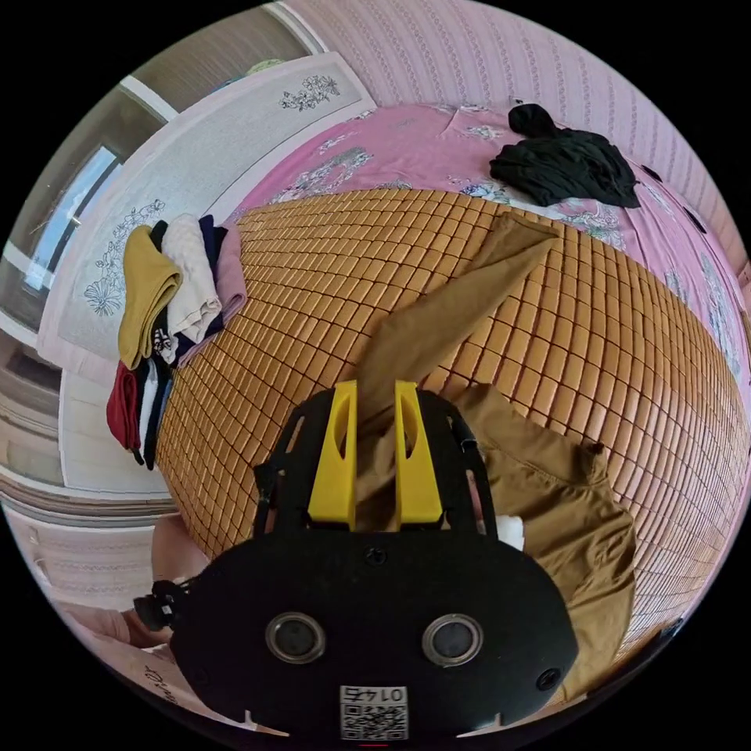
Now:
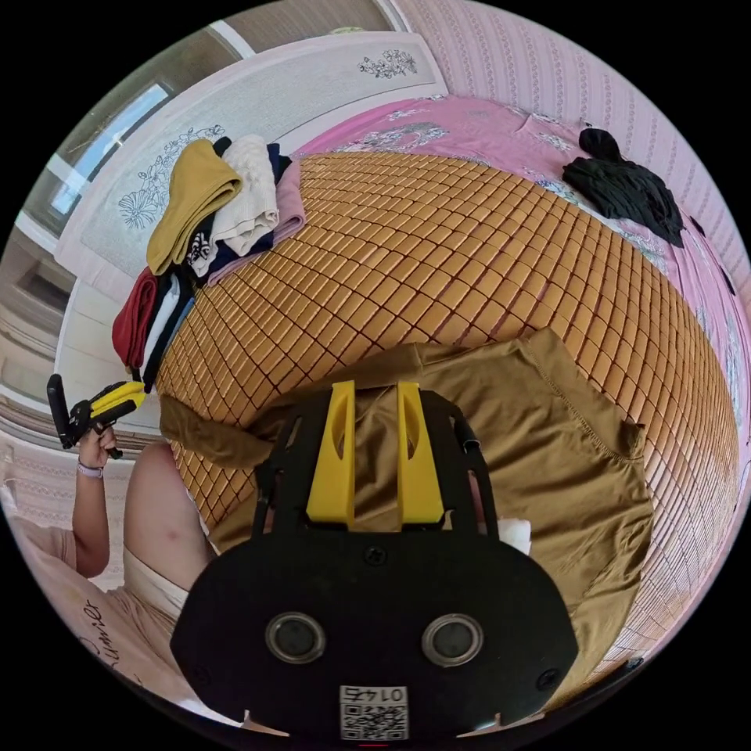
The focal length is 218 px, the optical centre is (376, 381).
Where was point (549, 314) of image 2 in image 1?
[477, 354]
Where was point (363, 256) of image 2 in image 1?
[297, 330]
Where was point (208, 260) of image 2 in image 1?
[172, 349]
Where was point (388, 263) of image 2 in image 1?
[317, 334]
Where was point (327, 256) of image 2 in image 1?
[268, 332]
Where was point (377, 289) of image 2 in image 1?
[311, 364]
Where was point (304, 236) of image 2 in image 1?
[249, 311]
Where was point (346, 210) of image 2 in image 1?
[280, 276]
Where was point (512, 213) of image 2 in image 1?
[433, 241]
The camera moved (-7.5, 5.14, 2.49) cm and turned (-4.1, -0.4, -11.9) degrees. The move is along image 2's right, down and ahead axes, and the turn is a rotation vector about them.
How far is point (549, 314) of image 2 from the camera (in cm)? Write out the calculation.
Match in image 1: (477, 354)
Lens distortion: too large to triangulate
Depth by eye ≈ 18.8 cm
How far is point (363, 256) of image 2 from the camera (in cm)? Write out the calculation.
Match in image 1: (297, 330)
Lens distortion: too large to triangulate
Depth by eye ≈ 26.7 cm
